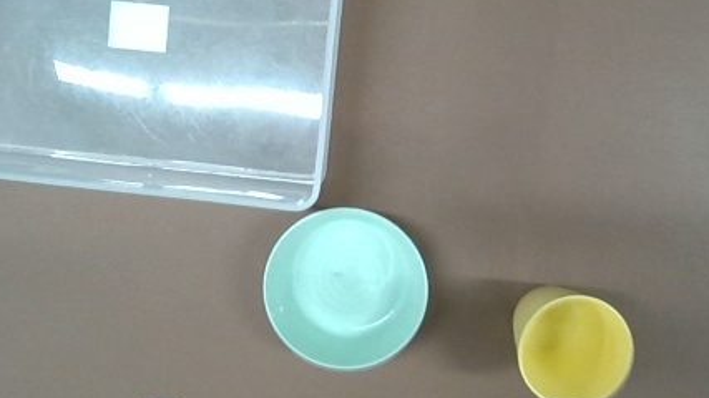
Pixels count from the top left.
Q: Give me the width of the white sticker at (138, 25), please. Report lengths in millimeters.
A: Roughly 44 millimeters
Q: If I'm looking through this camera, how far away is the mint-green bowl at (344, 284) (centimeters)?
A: Roughly 51.0 centimeters
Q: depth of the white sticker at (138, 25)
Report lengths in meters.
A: Roughly 0.497 meters
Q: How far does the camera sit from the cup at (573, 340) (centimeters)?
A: Roughly 49.6 centimeters
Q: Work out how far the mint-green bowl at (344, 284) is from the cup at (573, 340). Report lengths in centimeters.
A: Roughly 18.3 centimeters
